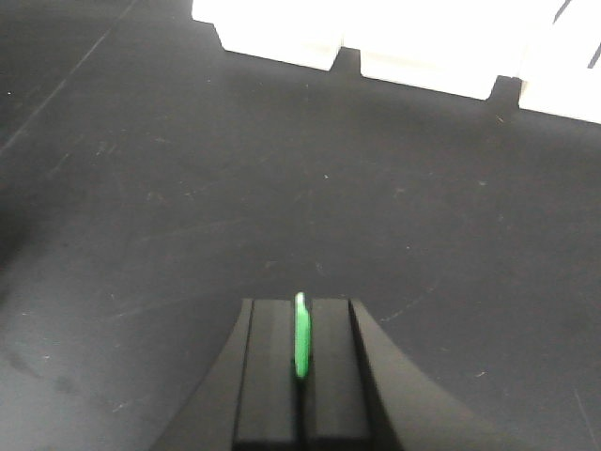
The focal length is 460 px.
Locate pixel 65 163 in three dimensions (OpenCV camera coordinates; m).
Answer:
(-0.227, -0.046, 0.456)

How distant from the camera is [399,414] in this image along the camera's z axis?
0.246 feet

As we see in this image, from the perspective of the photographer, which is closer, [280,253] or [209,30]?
[280,253]

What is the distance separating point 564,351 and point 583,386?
0.081 feet

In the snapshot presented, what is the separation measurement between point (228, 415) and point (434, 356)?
0.958ft

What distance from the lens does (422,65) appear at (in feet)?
1.458

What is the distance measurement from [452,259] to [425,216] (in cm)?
4.5

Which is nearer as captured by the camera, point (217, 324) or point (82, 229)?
point (217, 324)

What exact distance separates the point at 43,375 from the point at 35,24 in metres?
0.452

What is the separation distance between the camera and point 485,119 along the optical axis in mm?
457

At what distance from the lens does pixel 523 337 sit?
34.0 centimetres

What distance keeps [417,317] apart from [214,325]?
0.506 ft

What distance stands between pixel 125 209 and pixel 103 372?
14.3 cm

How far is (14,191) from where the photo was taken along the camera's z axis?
1.443 feet

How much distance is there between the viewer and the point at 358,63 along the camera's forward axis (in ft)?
1.677

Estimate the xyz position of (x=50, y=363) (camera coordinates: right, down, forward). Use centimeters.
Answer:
(-18.4, 11.2, 34.8)

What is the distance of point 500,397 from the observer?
1.044ft

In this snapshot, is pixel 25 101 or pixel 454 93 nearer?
pixel 454 93

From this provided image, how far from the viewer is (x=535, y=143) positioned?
0.438 meters

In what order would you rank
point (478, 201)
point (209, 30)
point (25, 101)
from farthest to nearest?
point (209, 30) → point (25, 101) → point (478, 201)

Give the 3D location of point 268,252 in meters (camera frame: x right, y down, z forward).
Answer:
(-0.026, 0.034, 0.390)

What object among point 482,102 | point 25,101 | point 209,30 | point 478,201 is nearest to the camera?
point 478,201

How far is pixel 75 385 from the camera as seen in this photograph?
33.9cm
